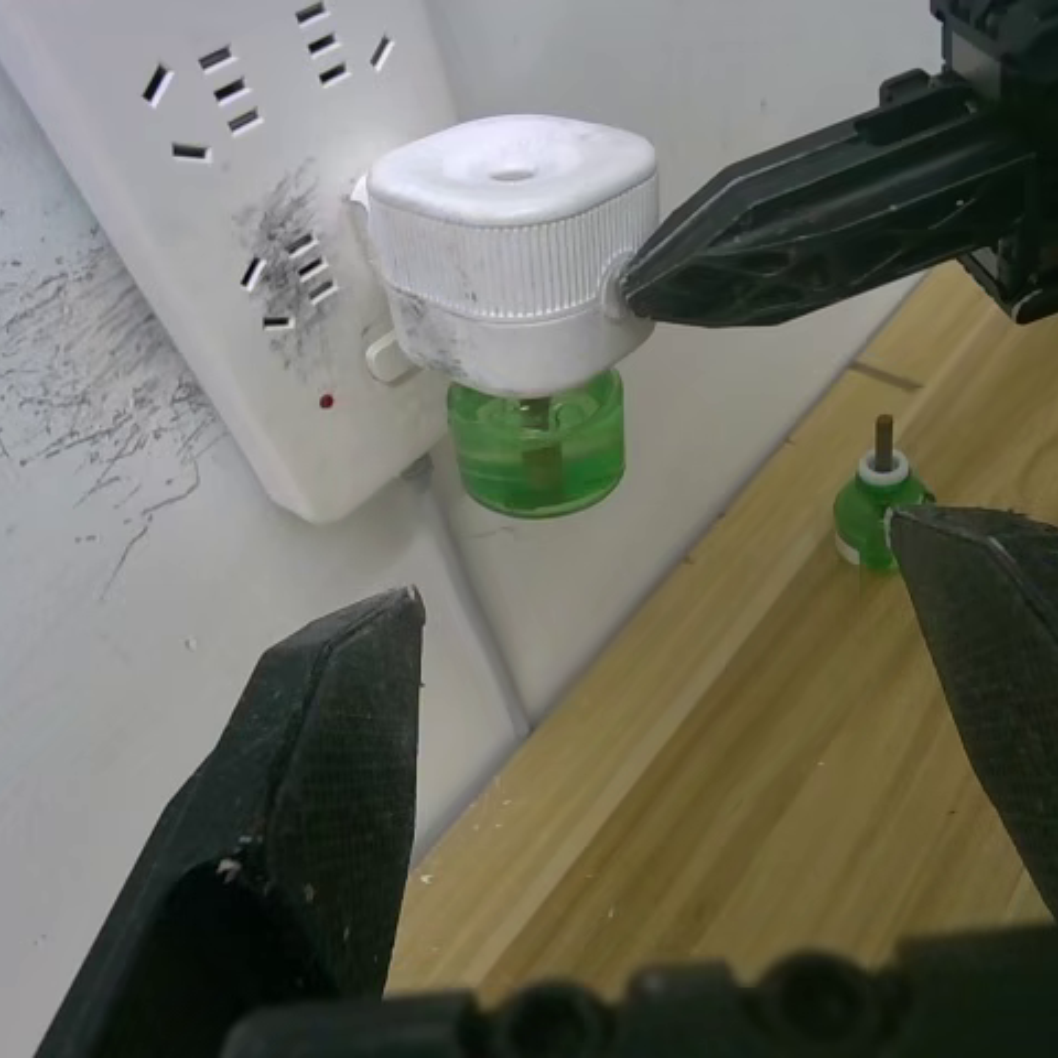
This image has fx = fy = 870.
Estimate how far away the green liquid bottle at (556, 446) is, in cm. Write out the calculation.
Real span ≈ 4.3 cm
Opposite edges: (458, 456), (624, 440)
Span in pixels = sqrt((624 - 458)^2 + (456 - 440)^2) = 167 px
Depth = focal length * real span / span in pixels = 870 * 4.3 / 167 = 22.4 cm
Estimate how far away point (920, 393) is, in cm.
48.4
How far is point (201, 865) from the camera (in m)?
0.06
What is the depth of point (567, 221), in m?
0.17
